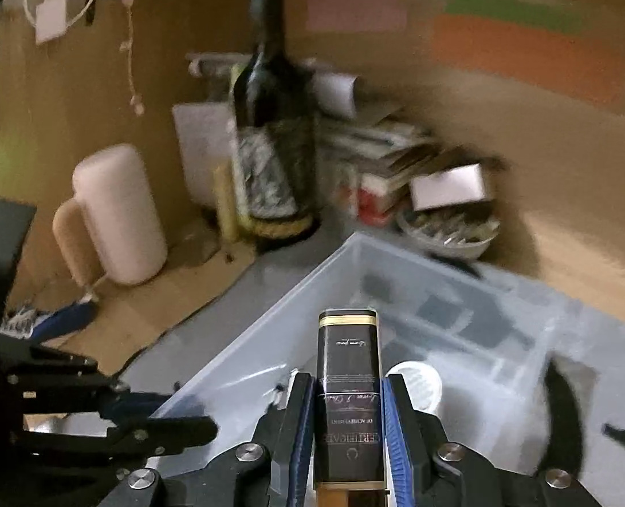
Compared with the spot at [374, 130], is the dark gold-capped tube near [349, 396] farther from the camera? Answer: nope
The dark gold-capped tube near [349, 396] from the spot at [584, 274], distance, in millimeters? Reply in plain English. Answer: That's roughly 363mm.
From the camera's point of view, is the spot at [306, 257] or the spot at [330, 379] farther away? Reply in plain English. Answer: That's the spot at [306, 257].
